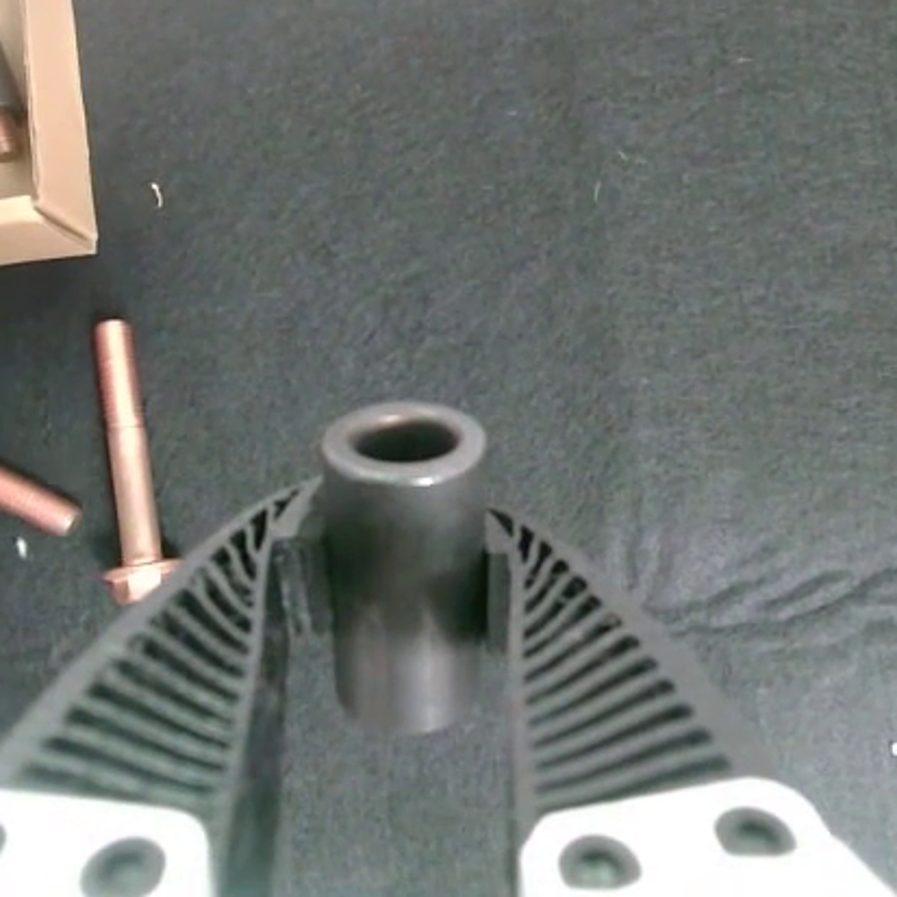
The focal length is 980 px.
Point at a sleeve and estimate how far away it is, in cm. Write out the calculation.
Position in the image: (407, 587)
Edge pixels: (401, 402), (401, 735)
Size in the image = 735 - 402 = 333 px
Actual size ≈ 4.3 cm
Distance from the camera = focal length × actual size / size in the image = 980 × 4.3 / 333 = 12.7 cm
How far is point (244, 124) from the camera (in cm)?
26.6
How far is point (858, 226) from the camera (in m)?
0.260
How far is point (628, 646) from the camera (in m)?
0.099
